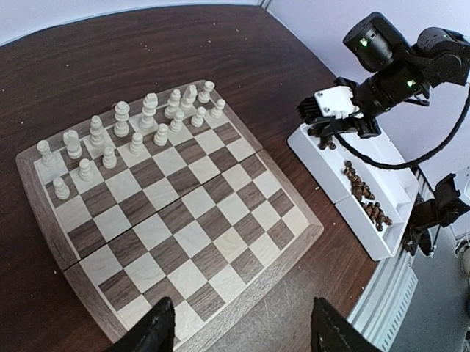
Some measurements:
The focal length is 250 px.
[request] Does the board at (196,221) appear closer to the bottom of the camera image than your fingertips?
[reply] No.
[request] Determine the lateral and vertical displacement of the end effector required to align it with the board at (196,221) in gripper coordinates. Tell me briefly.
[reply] Go 51 mm left and 57 mm down.
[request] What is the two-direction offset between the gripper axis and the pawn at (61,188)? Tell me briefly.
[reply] Correction is 175 mm left and 2 mm up.
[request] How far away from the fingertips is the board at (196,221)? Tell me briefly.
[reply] 173 mm, roughly.
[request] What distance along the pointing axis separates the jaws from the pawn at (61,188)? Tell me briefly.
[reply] 110 mm forward.
